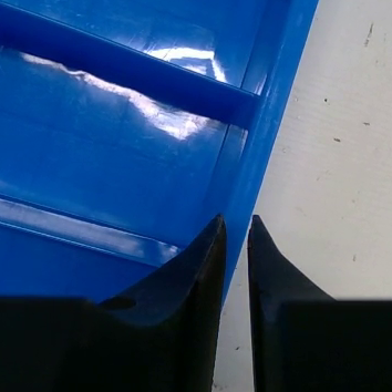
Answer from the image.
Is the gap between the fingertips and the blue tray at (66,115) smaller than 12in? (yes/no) Yes.
